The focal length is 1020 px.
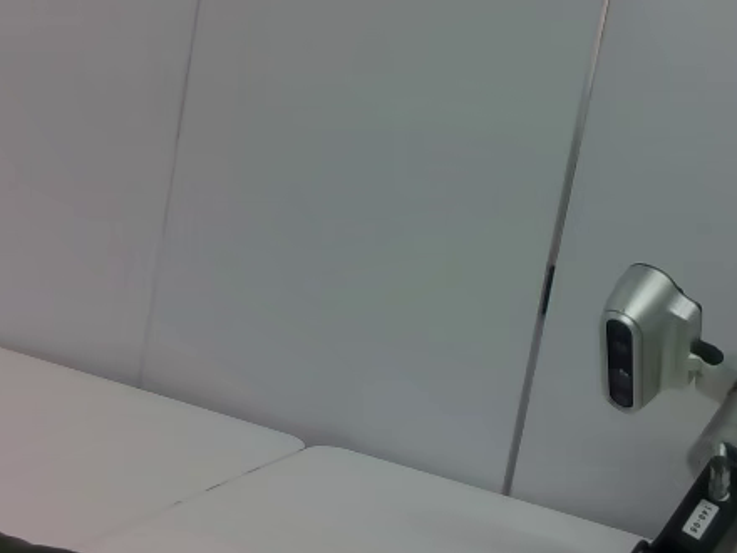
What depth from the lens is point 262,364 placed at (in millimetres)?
889

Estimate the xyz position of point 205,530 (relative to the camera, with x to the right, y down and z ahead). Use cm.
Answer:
(-10.2, 15.9, 64.8)

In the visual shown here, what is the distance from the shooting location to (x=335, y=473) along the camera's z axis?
79.5 centimetres

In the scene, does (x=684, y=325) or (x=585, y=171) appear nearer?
(x=684, y=325)

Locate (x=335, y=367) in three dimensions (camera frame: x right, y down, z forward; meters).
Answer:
(-0.028, 0.077, 0.863)

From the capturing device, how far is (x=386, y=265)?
84.0 cm

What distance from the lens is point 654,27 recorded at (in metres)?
0.748

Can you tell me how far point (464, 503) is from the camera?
0.779 meters

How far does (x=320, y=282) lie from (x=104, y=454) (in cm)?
22.4

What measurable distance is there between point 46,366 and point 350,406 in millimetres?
295

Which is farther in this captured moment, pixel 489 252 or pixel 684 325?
pixel 489 252

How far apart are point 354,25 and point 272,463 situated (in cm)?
35.8

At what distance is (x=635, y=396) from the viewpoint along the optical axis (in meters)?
0.572

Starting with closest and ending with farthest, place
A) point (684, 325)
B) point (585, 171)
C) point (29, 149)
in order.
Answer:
point (684, 325) → point (585, 171) → point (29, 149)

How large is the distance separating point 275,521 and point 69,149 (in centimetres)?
44.0

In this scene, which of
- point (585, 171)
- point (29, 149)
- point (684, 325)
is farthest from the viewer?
point (29, 149)

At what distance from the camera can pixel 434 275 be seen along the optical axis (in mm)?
825

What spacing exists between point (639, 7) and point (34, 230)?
57.6 centimetres

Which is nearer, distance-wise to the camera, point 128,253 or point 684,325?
point 684,325

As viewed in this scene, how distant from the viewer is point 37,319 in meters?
0.973

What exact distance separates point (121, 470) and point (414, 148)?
1.090 ft

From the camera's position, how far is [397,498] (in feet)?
2.502

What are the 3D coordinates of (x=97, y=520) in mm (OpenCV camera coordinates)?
(-165, 149, 639)
